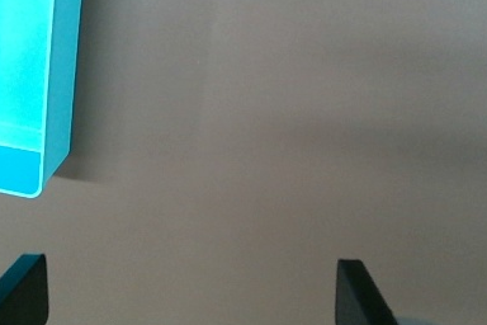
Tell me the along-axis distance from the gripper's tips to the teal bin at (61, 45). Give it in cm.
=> 37.6 cm
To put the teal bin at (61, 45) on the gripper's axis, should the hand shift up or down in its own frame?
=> up
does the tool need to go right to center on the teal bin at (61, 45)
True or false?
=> false
